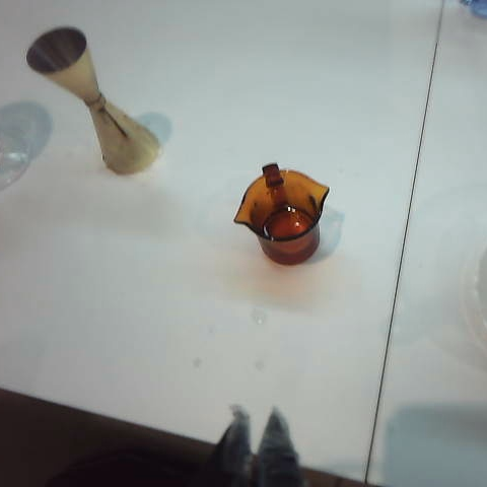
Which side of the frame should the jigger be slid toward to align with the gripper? Right.
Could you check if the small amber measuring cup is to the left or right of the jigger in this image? Right.
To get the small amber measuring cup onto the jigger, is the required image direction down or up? Up.
